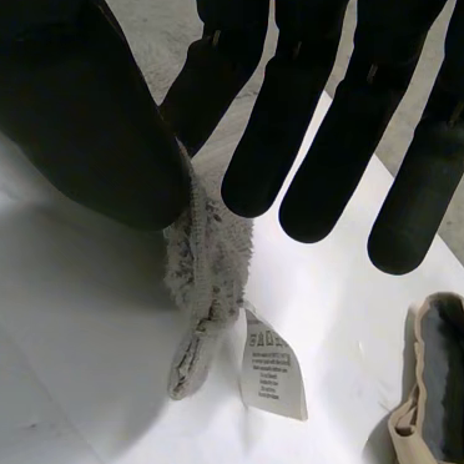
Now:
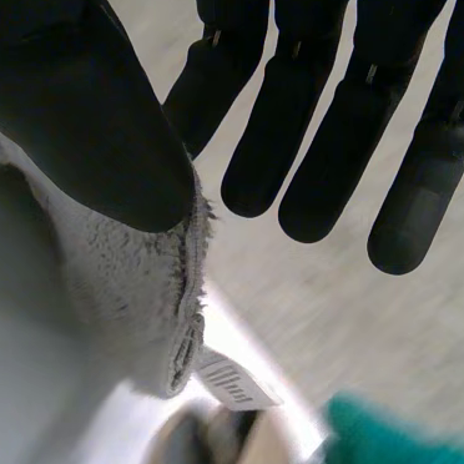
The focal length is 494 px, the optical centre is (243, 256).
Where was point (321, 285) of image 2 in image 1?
out of view
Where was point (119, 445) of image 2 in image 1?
[389, 314]
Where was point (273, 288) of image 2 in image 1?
out of view
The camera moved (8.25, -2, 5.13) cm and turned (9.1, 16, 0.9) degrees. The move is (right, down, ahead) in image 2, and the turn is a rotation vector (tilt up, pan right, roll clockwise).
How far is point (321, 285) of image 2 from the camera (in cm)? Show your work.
Match in image 1: out of view, so can't triangulate
Depth by eye ≈ 57.3 cm
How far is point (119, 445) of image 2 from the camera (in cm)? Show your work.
Match in image 1: (389, 314)
Lens distortion: small
Without the rotation = (389, 314) rotated by (-9.1, -16, -0.9) degrees = (250, 391)
Parallax in x = 250 − 119 = 131 px
Pixels from centre = 250 − 243 = 7 px
Depth = (focal length × move right − pixels from centre × move ahead) / parallax = (494 × 8.25 − 7 × 5.13) / 131 = (4075.5 − 35.91) / 131 = 4039.59 / 131 = 30.8 cm
